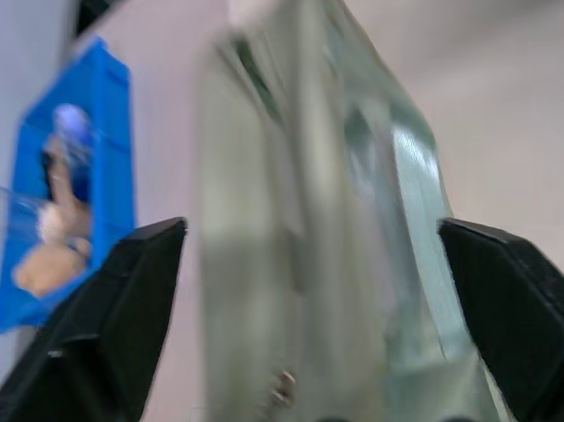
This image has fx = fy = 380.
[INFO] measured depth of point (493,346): 3 in
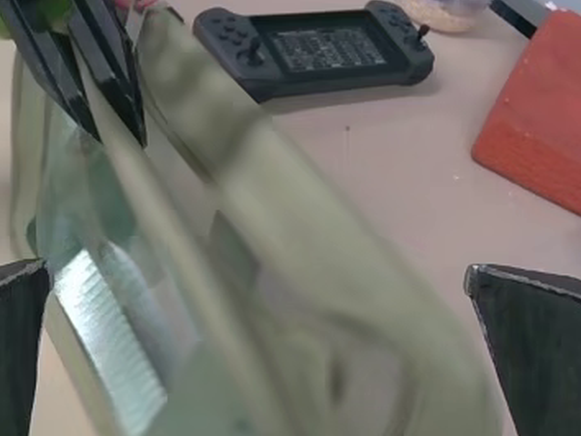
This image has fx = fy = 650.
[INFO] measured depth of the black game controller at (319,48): 21 in
